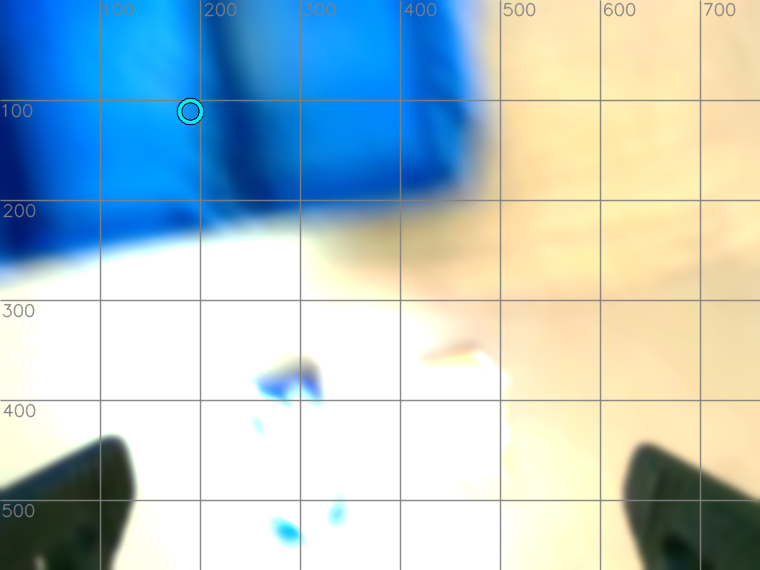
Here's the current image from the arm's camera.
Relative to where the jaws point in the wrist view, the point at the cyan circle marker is 4.0 centimetres up.
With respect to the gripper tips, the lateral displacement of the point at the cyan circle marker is 9.7 centimetres left.
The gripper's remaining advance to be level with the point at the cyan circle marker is 18.2 centimetres.
